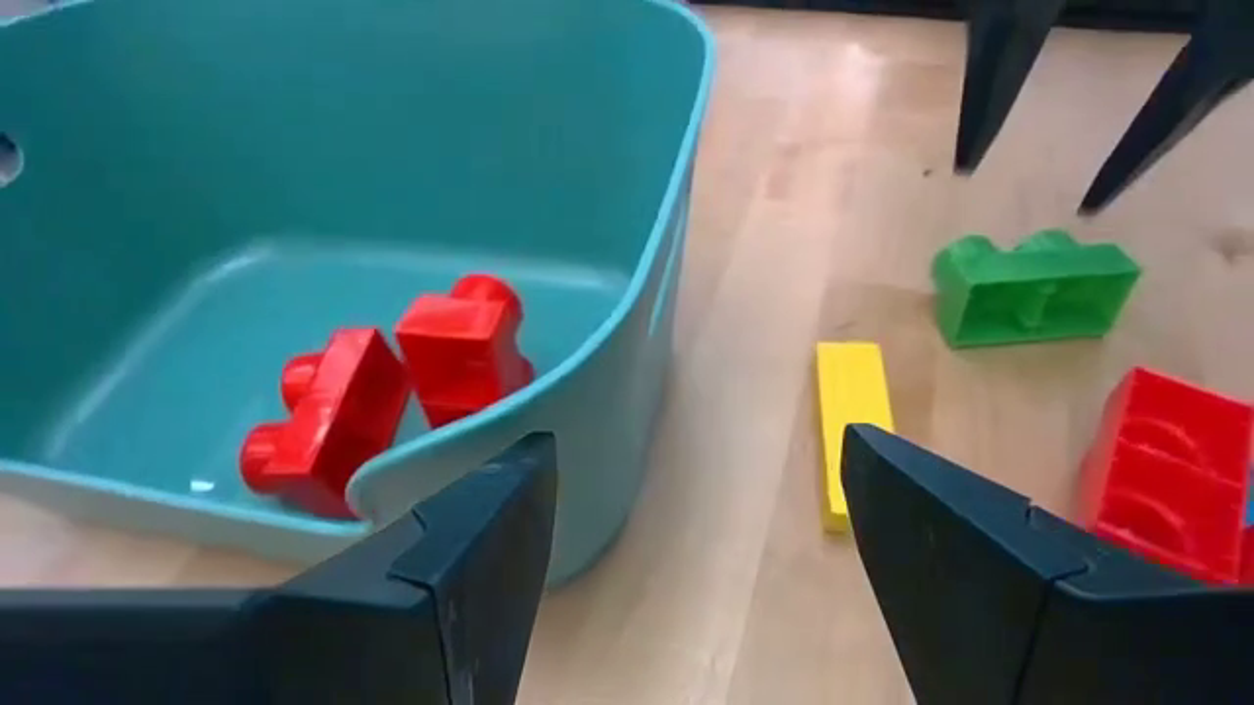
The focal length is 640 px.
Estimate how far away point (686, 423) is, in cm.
24.0
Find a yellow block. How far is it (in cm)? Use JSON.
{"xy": [851, 361], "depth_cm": 23.6}
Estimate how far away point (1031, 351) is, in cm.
25.0
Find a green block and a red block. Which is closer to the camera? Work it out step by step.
Green block: at (1043, 292), depth ≈ 23.6 cm
Red block: at (345, 384), depth ≈ 21.0 cm
Depths: 21.0 < 23.6
Closer: red block
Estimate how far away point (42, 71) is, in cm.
24.5
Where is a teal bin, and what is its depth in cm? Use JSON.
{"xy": [285, 159], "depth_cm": 28.4}
